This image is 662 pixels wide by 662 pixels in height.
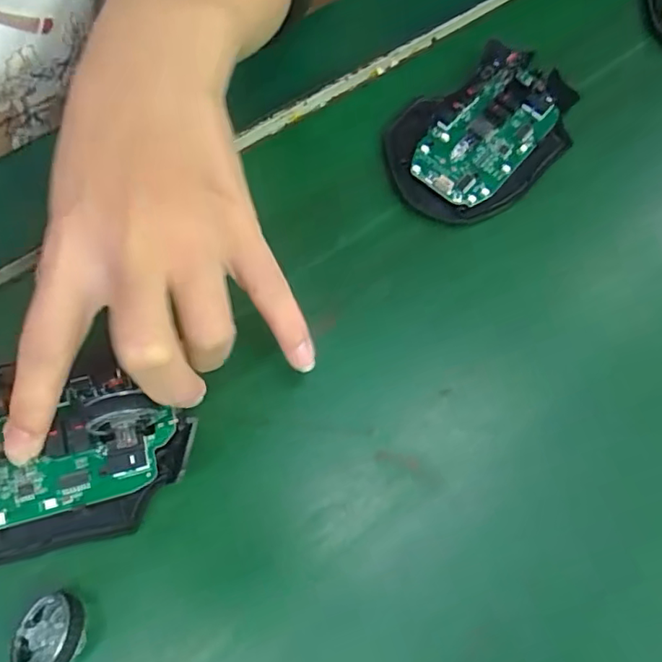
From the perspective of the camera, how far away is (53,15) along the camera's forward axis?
0.23 metres

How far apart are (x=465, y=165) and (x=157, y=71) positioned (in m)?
0.16

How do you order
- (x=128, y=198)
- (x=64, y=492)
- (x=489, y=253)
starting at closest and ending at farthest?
(x=128, y=198) < (x=64, y=492) < (x=489, y=253)

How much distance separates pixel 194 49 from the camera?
20.1 centimetres

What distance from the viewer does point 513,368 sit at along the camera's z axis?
2.467 feet

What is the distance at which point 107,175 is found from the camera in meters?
0.19

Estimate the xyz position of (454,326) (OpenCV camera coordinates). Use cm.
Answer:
(18.2, -0.7, 83.5)

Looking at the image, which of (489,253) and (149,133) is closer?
(149,133)

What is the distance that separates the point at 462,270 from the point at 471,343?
0.357 ft

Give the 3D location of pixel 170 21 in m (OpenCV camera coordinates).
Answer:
(-0.057, -0.110, 0.202)

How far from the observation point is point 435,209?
0.28 metres

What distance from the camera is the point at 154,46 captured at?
0.656ft

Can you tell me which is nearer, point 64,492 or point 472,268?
point 64,492

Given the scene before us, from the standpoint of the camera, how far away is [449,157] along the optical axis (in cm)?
29.0

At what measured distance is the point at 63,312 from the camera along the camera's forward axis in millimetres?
192

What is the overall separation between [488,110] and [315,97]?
9.2cm

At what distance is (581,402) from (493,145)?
45.5 cm

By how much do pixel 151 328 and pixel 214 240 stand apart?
0.04 m

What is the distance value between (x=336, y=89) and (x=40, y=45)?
145mm

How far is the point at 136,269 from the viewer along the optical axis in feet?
0.61

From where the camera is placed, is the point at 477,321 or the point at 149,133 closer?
the point at 149,133

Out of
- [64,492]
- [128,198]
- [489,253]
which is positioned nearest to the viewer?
[128,198]

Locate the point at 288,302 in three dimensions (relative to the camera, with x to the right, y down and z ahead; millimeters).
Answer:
(-16, -11, 217)
